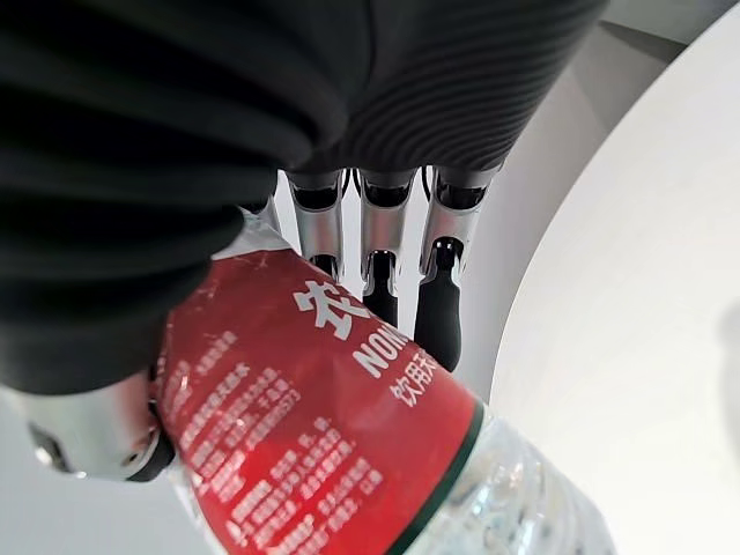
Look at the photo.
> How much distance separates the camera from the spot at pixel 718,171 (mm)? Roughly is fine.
229 millimetres
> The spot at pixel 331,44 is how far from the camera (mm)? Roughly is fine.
42 millimetres
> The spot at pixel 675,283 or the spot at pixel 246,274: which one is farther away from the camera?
The spot at pixel 675,283
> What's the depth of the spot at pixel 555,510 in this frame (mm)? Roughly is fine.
67 millimetres
